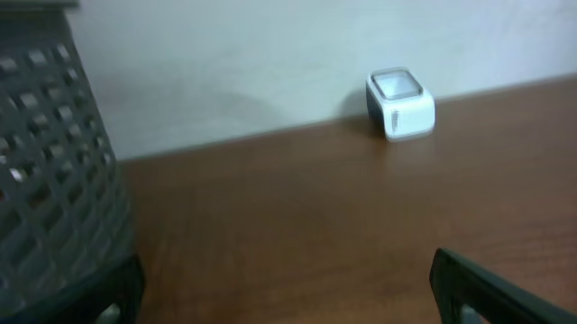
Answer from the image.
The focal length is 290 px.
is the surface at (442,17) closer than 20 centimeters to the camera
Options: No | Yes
No
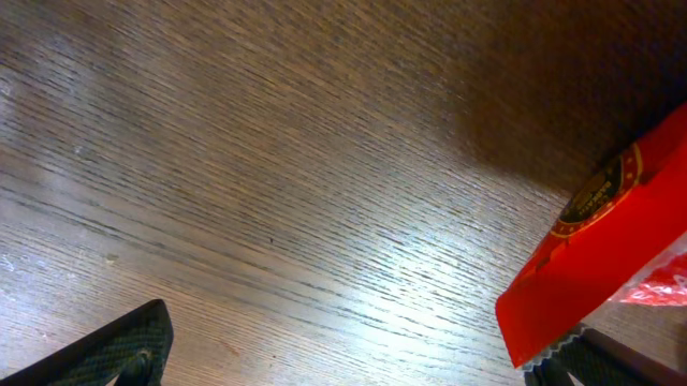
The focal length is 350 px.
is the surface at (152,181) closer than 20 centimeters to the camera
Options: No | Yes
Yes
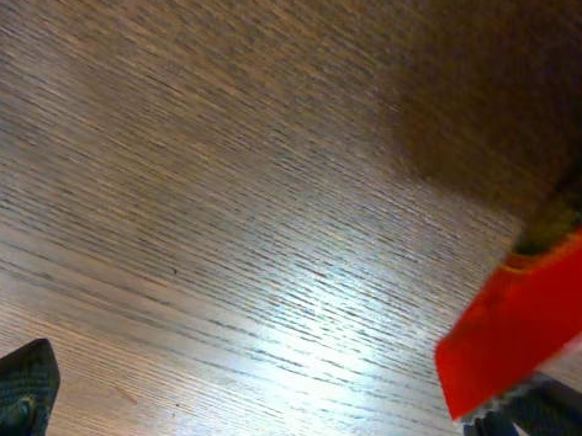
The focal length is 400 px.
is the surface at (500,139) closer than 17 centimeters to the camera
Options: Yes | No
Yes
